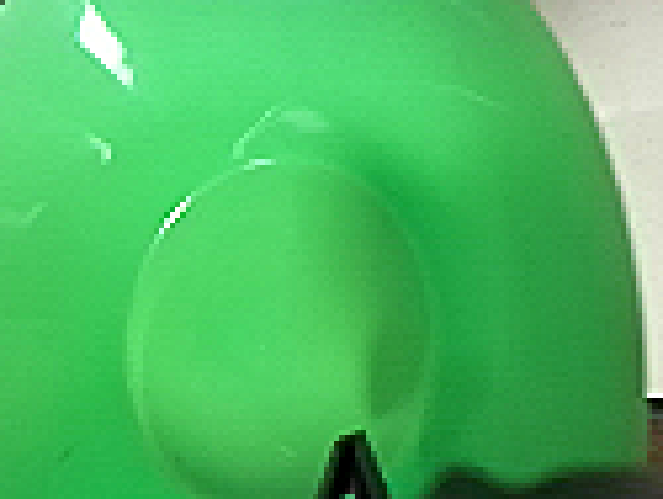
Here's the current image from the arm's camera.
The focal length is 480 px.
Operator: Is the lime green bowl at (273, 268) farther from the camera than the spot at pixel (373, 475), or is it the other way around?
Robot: The lime green bowl at (273, 268).
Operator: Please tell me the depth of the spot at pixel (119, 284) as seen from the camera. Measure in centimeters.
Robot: Approx. 18.5 cm.
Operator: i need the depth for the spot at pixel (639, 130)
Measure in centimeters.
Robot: Approx. 64.9 cm.
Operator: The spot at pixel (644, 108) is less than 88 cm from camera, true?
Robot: Yes.
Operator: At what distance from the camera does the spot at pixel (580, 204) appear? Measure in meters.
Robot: Approx. 0.100 m.
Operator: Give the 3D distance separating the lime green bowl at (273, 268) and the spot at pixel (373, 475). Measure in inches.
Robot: Approx. 3.4 in.
